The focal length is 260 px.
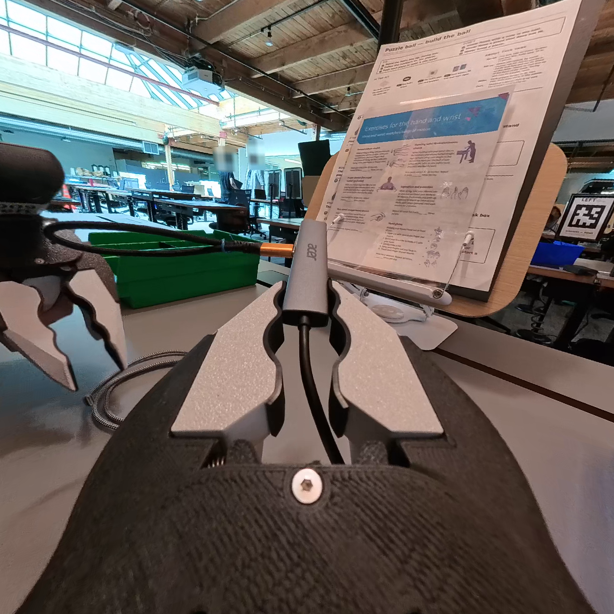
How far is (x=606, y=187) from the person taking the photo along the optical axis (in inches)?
105.36

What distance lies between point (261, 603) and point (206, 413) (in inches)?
1.53

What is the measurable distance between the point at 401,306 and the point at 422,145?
11.46 inches

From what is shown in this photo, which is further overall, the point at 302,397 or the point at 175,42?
the point at 175,42

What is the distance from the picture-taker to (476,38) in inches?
15.89

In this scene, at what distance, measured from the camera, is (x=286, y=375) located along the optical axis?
31.3 cm

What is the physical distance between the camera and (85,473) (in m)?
0.189

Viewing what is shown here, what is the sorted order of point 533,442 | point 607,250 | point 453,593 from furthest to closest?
point 607,250
point 533,442
point 453,593

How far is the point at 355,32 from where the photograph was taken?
153.16 inches

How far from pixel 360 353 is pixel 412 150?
1.411 ft

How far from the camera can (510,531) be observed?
0.047 meters

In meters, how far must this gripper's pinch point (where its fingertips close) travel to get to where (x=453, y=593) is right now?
0.130

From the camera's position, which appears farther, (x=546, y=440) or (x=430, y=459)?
(x=546, y=440)

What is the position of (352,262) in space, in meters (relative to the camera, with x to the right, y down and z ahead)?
(0.070, -0.069, 0.396)

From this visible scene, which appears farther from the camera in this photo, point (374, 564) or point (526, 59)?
point (526, 59)

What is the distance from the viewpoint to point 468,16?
8.472 feet

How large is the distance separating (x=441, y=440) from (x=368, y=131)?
51.7cm

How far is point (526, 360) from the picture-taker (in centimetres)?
39.4

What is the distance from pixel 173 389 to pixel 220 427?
2.0 cm

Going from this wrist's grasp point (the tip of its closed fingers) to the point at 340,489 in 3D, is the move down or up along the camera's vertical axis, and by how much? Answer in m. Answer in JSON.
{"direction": "down", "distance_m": 0.049}

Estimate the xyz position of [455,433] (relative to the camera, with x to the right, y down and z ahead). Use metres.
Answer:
(0.036, 0.031, 0.063)

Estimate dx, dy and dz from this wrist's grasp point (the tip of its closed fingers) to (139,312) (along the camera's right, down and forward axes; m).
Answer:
(-0.286, 0.023, 0.286)

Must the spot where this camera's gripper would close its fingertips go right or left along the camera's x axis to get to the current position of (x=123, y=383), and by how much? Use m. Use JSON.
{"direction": "left", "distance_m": 0.198}

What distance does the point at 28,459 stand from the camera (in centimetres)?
19.6

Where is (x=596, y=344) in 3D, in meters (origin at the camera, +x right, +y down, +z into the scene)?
(1.622, 0.212, 1.443)

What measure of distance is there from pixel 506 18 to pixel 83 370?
0.762 m

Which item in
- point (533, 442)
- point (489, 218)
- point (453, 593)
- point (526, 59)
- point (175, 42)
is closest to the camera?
point (453, 593)
